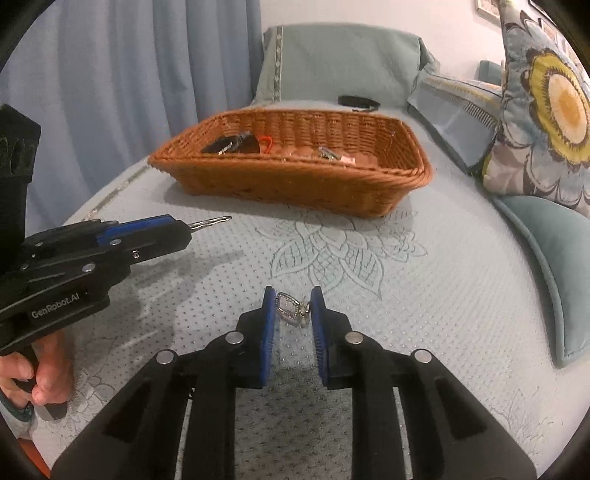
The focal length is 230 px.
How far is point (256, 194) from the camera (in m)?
0.22
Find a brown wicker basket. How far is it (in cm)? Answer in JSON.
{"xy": [384, 172], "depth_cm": 14.7}
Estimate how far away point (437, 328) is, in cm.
12.3
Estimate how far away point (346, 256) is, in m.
0.17
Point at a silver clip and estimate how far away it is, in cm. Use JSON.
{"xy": [298, 317], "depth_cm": 13.5}
